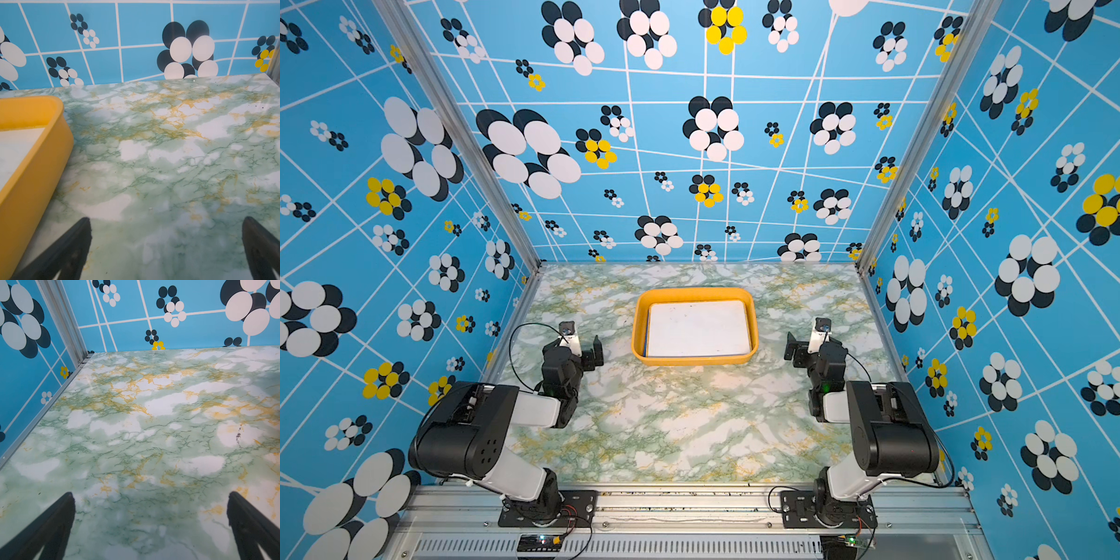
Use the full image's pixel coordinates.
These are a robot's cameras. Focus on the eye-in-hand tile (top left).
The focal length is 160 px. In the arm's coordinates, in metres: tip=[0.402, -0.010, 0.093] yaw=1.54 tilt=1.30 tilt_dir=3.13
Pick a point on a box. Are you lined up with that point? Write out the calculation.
Box: pixel (26, 184)
Spot straight below the gripper: (165, 260)
Offset right in the picture ≈ -0.125 m
Offset up in the picture ≈ 0.041 m
Picture right, in the arm's axes = (cos(yaw), sin(yaw)) = (cos(1.54), sin(1.54)) = (0.031, 1.000)
Picture up, in the arm's axes = (-sin(yaw), cos(yaw)) = (-1.000, 0.031)
Move = offset right × picture right + offset up × picture up = -0.125 × (0.031, 1.000) + 0.041 × (-1.000, 0.031) = (-0.045, -0.124) m
Goal = tip + move = (0.402, -0.010) + (-0.045, -0.124) = (0.357, -0.134) m
Length of the move = √((-0.045)² + (-0.124)²) = 0.132 m
Lined up (within 0.02 m)? 0.132 ≥ 0.02, so no
